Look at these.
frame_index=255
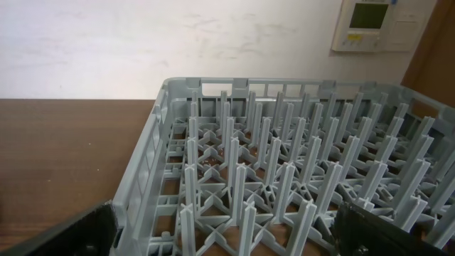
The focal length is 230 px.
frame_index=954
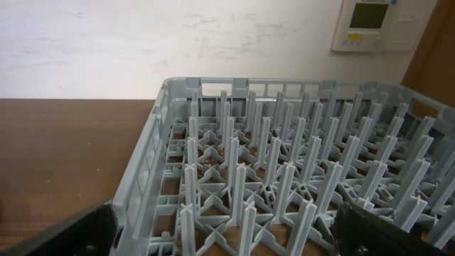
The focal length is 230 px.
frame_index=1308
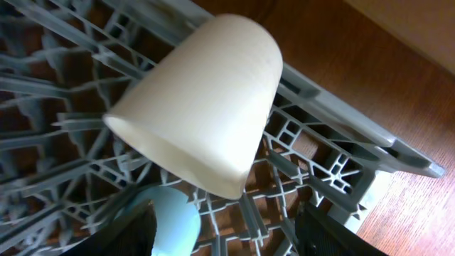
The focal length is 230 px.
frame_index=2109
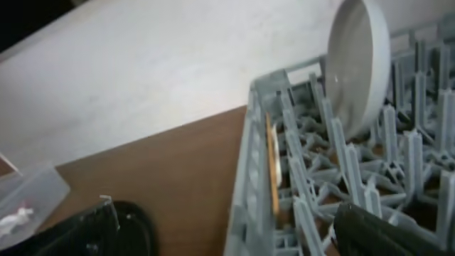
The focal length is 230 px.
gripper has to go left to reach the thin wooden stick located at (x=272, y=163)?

No.

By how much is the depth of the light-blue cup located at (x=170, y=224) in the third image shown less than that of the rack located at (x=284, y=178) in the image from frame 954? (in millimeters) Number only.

73

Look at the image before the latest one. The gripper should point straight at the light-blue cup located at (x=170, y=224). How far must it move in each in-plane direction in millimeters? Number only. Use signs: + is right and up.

[-44, -78]

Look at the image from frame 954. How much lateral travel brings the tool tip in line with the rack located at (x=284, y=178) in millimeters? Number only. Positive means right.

+66

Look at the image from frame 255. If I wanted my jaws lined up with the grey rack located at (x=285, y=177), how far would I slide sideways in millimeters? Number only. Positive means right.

+66

